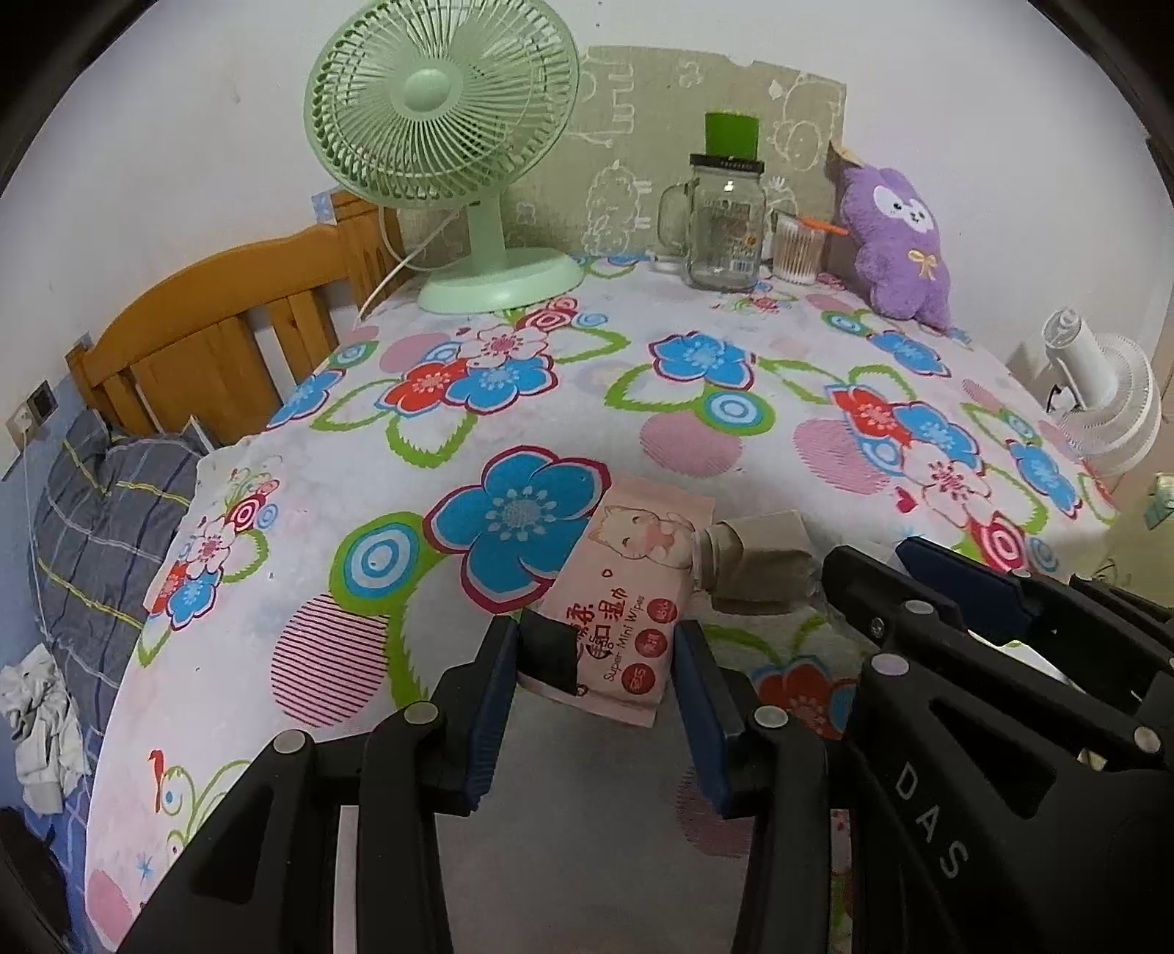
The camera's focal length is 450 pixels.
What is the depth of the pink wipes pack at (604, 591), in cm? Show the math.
Physical span ≈ 3.7 cm
Edge pixels: (556, 578), (682, 614)
Apparent span = √((682 - 556)² + (614 - 578)²) = 131 px
Distance = focal length × physical span / apparent span = 450 × 3.7 / 131 = 12.7 cm
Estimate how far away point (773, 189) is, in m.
0.417
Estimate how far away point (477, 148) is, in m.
0.242
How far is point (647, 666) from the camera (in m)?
0.112
